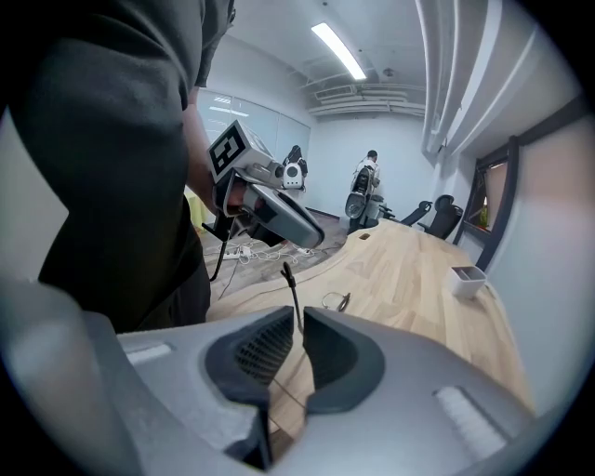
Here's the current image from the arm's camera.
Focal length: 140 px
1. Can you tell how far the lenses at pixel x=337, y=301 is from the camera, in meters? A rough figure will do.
0.28 m.
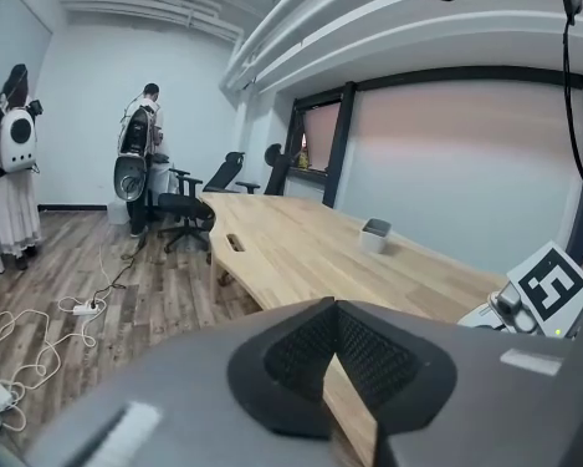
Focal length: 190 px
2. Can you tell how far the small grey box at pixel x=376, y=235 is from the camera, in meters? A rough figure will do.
0.57 m.
